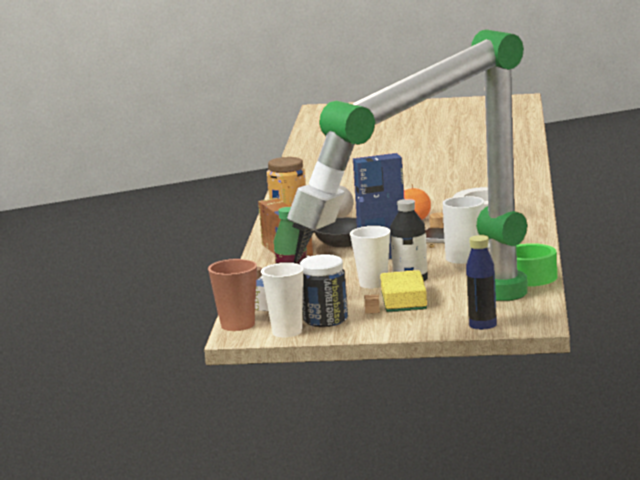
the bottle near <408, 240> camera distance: 11ft
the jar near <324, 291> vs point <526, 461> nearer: the jar near <324, 291>
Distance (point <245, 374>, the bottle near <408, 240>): 5ft
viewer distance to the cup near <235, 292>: 10ft
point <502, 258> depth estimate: 10ft
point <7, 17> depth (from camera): 20ft
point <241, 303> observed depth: 10ft
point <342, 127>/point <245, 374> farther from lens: point <245, 374>
